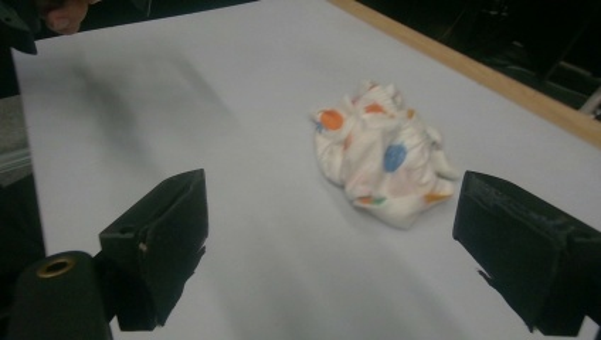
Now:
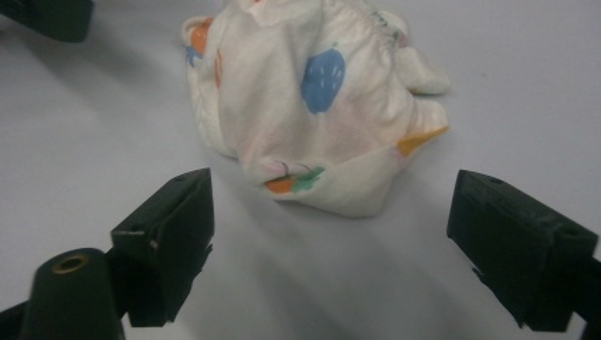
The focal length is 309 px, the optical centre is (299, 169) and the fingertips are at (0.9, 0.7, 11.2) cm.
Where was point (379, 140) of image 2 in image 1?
[416, 192]
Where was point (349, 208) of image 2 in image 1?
[394, 221]
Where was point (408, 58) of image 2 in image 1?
[438, 157]
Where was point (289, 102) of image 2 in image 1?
[378, 164]
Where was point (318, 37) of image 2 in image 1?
[395, 137]
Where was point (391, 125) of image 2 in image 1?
[423, 186]
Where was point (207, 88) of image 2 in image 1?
[336, 148]
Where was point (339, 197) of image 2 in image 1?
[392, 213]
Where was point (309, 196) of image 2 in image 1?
[378, 209]
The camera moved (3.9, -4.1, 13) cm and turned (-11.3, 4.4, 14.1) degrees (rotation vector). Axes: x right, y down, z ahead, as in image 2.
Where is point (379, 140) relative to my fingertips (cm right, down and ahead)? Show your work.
In image 1: (416, 192)
Lens distortion: small
Corrected for the turn = (416, 192) rotated by (11.3, -4.4, -14.1) degrees = (386, 106)
Shift in y = 106 - 140 = -34 px
Pixels from centre = 106 - 169 = -63 px
Depth = (focal length · move down - pixels from centre · move ahead) / shift = (309 · (-4.1) - (-63) · 13) / (-34) = (-1266.9 - (-819)) / (-34) = -447.9 / (-34) = 13.2 cm
Right of the camera = (x - centre x) · depth / focal length = (379 - 299) · 13.2 / 309 = 3.4 cm
Down from the camera = (y - centre y) · depth / focal length = (140 - 169) · 13.2 / 309 = -1.2 cm
From the fingertips = (right, down, depth) - fingertips = (3.4, -1.2, 13.2) - (0.9, 0.7, 11.2) = (2.5, -1.9, 2.0) cm
Between the fingers? no
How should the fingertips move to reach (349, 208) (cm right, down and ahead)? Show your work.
In image 1: (394, 221)
Lens distortion: small
Corrected for the turn = (394, 221) rotated by (11.3, -4.4, -14.1) degrees = (370, 139)
Shift in y = 139 - 208 = -69 px
Pixels from centre = 139 - 169 = -30 px
Depth = (focal length · move down - pixels from centre · move ahead) / shift = (309 · (-4.1) - (-30) · 13) / (-69) = (-1266.9 - (-390)) / (-69) = -876.9 / (-69) = 12.7 cm
Right of the camera = (x - centre x) · depth / focal length = (349 - 299) · 12.7 / 309 = 2.1 cm
Down from the camera = (y - centre y) · depth / focal length = (208 - 169) · 12.7 / 309 = 1.6 cm
From the fingertips = (right, down, depth) - fingertips = (2.1, 1.6, 12.7) - (0.9, 0.7, 11.2) = (1.2, 0.9, 1.5) cm
Between the fingers? maybe
